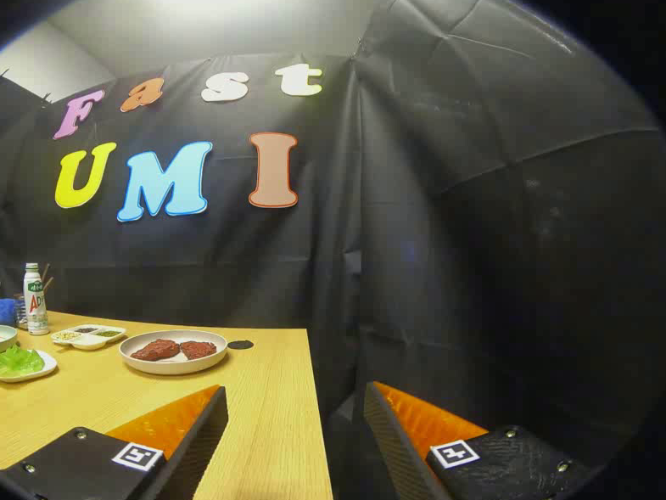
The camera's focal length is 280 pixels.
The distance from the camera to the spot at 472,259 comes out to 48.3 cm.
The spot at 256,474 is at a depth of 13.1 cm.
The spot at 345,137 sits 63.4 cm from the camera.
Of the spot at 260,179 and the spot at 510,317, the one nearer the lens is the spot at 510,317.
